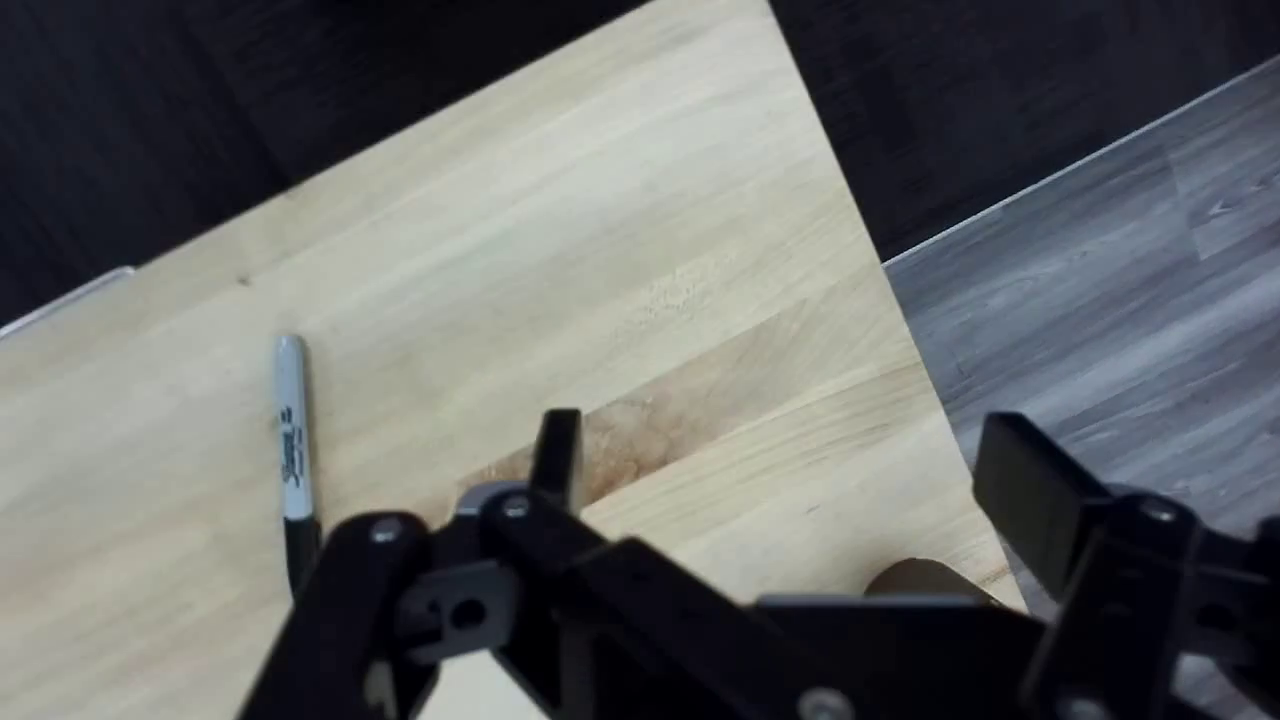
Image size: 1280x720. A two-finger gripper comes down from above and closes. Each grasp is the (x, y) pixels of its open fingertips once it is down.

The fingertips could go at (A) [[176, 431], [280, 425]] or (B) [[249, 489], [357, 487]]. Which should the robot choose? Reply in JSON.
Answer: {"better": "B", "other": "finger_hits_object"}

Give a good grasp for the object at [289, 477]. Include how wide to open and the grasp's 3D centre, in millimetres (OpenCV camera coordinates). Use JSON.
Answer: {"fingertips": [[263, 458], [337, 457]], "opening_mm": 33, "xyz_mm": [-159, 44, 339]}

